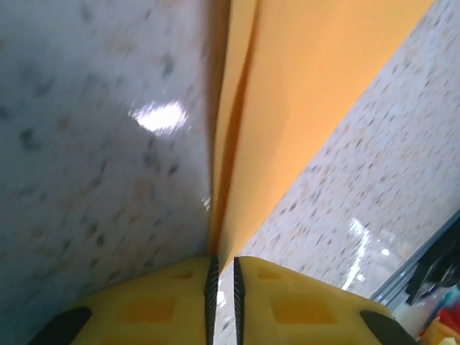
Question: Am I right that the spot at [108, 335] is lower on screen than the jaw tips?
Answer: Yes.

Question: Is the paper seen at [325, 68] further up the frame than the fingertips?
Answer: Yes.

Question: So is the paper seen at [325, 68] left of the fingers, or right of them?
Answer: Right for the paper seen at [325, 68].

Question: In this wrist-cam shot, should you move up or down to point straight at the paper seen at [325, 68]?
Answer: Up, in the image.

